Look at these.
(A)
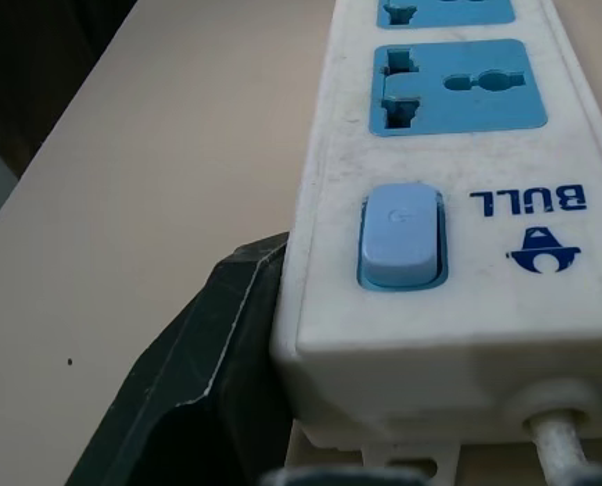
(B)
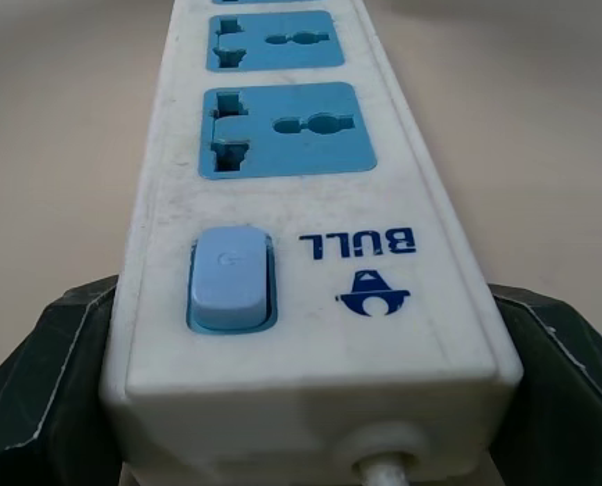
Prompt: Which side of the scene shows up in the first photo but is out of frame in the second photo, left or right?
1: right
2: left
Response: 2

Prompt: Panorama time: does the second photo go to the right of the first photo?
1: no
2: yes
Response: 2

